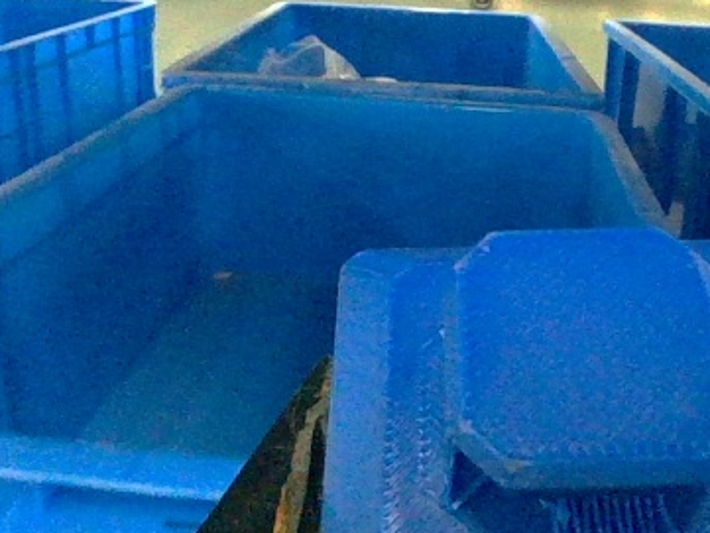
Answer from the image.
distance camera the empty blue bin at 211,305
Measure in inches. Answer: 24.3 in.
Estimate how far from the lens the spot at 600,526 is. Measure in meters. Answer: The spot at 600,526 sits about 0.062 m away.
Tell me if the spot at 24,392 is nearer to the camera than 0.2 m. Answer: No
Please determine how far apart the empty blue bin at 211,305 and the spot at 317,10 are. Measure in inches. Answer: They're about 21.7 in apart.
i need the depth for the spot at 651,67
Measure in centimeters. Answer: Around 76.2 cm.
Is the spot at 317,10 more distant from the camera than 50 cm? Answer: Yes
